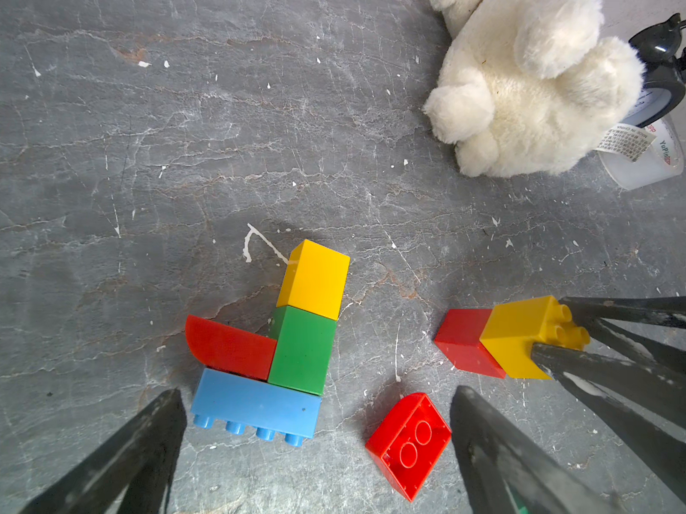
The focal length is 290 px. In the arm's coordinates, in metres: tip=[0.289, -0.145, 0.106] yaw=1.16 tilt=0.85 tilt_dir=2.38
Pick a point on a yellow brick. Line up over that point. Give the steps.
Yellow brick: at (316, 277)
Spot straight below the gripper: (274, 386)
Offset right in the picture ~ 0.022 m
Offset up in the picture ~ 0.055 m
Picture right, in the arm's axes = (cos(yaw), sin(yaw)) = (cos(1.16), sin(1.16)) = (0.399, 0.917)
Picture up, in the arm's axes = (-sin(yaw), cos(yaw)) = (-0.917, 0.399)
Move = offset right * picture right + offset up * picture up = 0.022 * (0.399, 0.917) + 0.055 * (-0.917, 0.399) = (-0.042, 0.042) m
New position = tip + move = (0.289, -0.145) + (-0.042, 0.042) = (0.247, -0.103) m
Length of the move = sqrt((-0.042)**2 + 0.042**2) = 0.059 m
Lined up before moving (within 0.02 m)? 0.059 >= 0.02, so no
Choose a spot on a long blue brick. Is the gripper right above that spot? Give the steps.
Long blue brick: at (258, 403)
Spot straight below the gripper: (274, 386)
Offset right in the picture ~ -0.008 m
Offset up in the picture ~ -0.007 m
Picture right, in the arm's axes = (cos(yaw), sin(yaw)) = (cos(1.16), sin(1.16)) = (0.399, 0.917)
Picture up, in the arm's axes = (-sin(yaw), cos(yaw)) = (-0.917, 0.399)
Move = offset right * picture right + offset up * picture up = -0.008 * (0.399, 0.917) + (-0.007) * (-0.917, 0.399) = (0.003, -0.010) m
New position = tip + move = (0.289, -0.145) + (0.003, -0.010) = (0.292, -0.155) m
Length of the move = sqrt(0.003**2 + (-0.010)**2) = 0.010 m
Lined up (within 0.02 m)? 0.010 < 0.02, so yes
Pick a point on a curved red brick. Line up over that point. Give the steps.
Curved red brick: at (227, 345)
Spot straight below the gripper: (274, 386)
Offset right in the picture ~ -0.026 m
Offset up in the picture ~ 0.019 m
Picture right, in the arm's axes = (cos(yaw), sin(yaw)) = (cos(1.16), sin(1.16)) = (0.399, 0.917)
Picture up, in the arm's axes = (-sin(yaw), cos(yaw)) = (-0.917, 0.399)
Move = offset right * picture right + offset up * picture up = -0.026 * (0.399, 0.917) + 0.019 * (-0.917, 0.399) = (-0.028, -0.016) m
New position = tip + move = (0.289, -0.145) + (-0.028, -0.016) = (0.261, -0.161) m
Length of the move = sqrt((-0.028)**2 + (-0.016)**2) = 0.032 m
Lined up before moving (within 0.02 m)? 0.032 >= 0.02, so no
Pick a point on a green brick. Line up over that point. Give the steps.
Green brick: at (301, 351)
Spot straight below the gripper: (274, 386)
Offset right in the picture ~ 0.014 m
Offset up in the picture ~ 0.016 m
Picture right, in the arm's axes = (cos(yaw), sin(yaw)) = (cos(1.16), sin(1.16)) = (0.399, 0.917)
Picture up, in the arm's axes = (-sin(yaw), cos(yaw)) = (-0.917, 0.399)
Move = offset right * picture right + offset up * picture up = 0.014 * (0.399, 0.917) + 0.016 * (-0.917, 0.399) = (-0.009, 0.019) m
New position = tip + move = (0.289, -0.145) + (-0.009, 0.019) = (0.280, -0.126) m
Length of the move = sqrt((-0.009)**2 + 0.019**2) = 0.021 m
Lined up before moving (within 0.02 m)? 0.021 >= 0.02, so no
